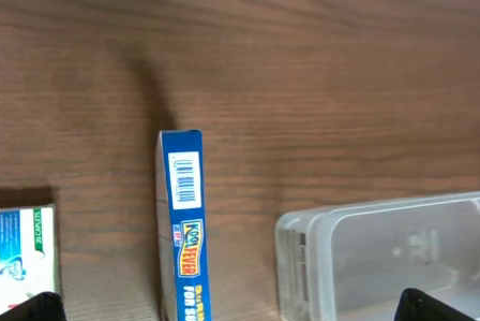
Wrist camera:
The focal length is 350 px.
Query: How far does the TCP still need to travel forward to reach the level of the blue box at (182,243)?
A: 5.3 cm
B: 10.3 cm
Result: B
Query: From the camera, how far is the container at (463,247)?
A: 42.1 cm
B: 90.9 cm
Result: A
Query: If I wanted my jaws lined up with the blue box at (182,243), how far would I slide sideways?
A: 2.3 cm to the right
B: 2.3 cm to the left
Result: B
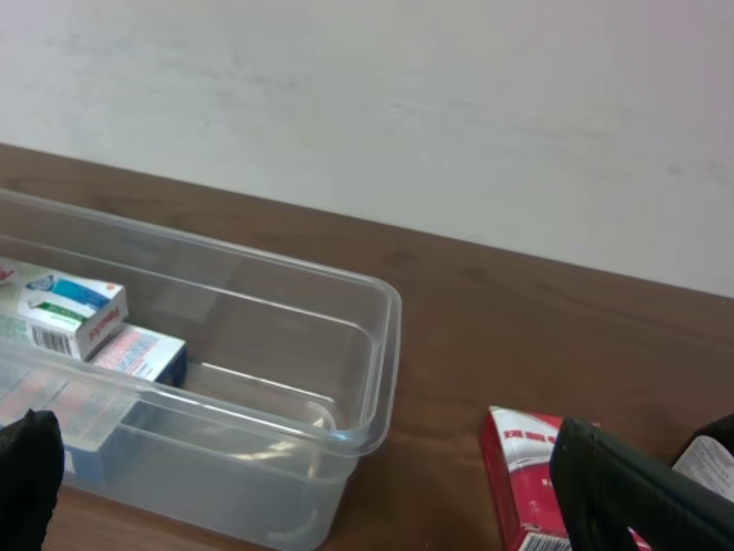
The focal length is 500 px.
Query: How far does the TCP still need to travel forward to reach the level of the container at (230,456)?
A: 32.7 cm
B: 17.4 cm
C: 9.2 cm
Result: C
Query: If I wanted my jaws lined up with the container at (230,456), how far would I slide sideways?
A: 3.4 cm to the left
B: 3.4 cm to the right
Result: A
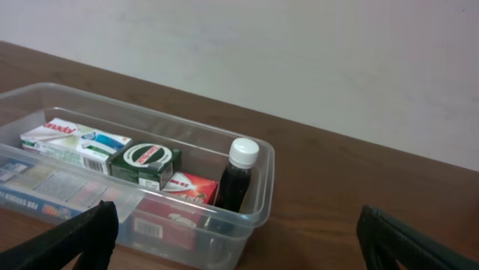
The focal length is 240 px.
Query: How far does the TCP still need to travel forward to reach the level of the red box at (188,186)?
A: 8.9 cm
B: 31.6 cm
C: 16.7 cm
Result: C
Query: If I wanted my jaws lined up with the dark bottle at (235,181), how far would I slide sideways?
Result: 0.3 cm to the left
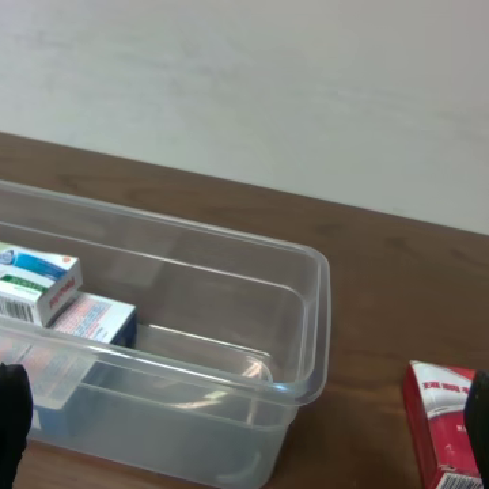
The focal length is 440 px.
Query: How far does the TCP still need to travel forward to reach the level of the container at (189,400)?
A: 9.1 cm
B: 4.2 cm
Result: A
Query: If I wanted my jaws lined up with the container at (189,400), how far would I slide sideways?
A: 2.9 cm to the right
B: 2.9 cm to the left
Result: B
